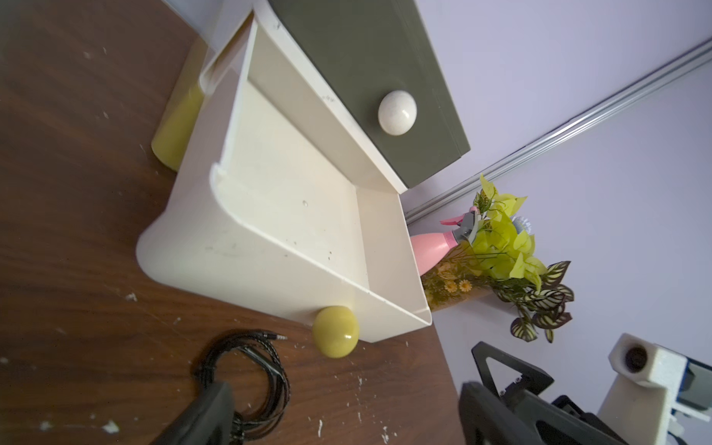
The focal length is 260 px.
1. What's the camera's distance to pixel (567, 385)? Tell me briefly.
The depth of pixel (567, 385) is 19.9 inches.
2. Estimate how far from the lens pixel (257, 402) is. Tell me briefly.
The camera sees pixel (257, 402) at a depth of 7.5 inches.
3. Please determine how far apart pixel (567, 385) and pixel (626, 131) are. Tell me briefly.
The segment joining pixel (567, 385) and pixel (626, 131) has a length of 21.9 inches.
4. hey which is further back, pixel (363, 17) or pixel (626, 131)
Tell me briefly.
Comparing pixel (626, 131) and pixel (363, 17), the more distant object is pixel (626, 131).
